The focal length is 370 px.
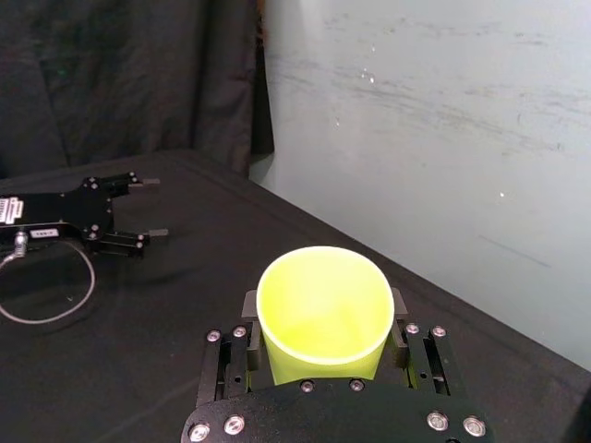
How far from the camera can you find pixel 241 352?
5.99 inches

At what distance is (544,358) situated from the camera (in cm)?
36.9

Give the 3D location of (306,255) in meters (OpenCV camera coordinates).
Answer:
(0.003, 0.014, 0.181)

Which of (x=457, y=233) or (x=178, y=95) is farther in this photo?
(x=178, y=95)

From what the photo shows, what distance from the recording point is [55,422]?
0.936 ft

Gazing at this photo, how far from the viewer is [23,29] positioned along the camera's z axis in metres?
0.600

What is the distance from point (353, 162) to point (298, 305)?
71.7 cm

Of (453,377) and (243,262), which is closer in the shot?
(453,377)

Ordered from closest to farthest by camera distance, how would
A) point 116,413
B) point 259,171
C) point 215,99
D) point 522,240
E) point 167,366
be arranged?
point 116,413 < point 167,366 < point 522,240 < point 215,99 < point 259,171

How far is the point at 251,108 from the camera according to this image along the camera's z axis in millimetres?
901

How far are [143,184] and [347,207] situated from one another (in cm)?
59.8

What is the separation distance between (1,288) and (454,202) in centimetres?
70.8

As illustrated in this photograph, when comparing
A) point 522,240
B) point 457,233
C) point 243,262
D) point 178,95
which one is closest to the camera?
point 243,262

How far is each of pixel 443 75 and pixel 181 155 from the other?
1.835 feet

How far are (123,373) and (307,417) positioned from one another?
280mm

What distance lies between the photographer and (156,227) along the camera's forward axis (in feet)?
1.790

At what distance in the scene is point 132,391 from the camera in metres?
0.312

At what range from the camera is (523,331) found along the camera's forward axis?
0.661 metres

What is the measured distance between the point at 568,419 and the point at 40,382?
46.0cm

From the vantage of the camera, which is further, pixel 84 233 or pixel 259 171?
pixel 259 171

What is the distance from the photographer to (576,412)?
1.046 feet

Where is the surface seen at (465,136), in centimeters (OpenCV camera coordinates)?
(29.5, -16.2, 64.1)

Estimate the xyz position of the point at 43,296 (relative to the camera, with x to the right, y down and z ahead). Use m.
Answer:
(-0.286, 0.078, 0.403)
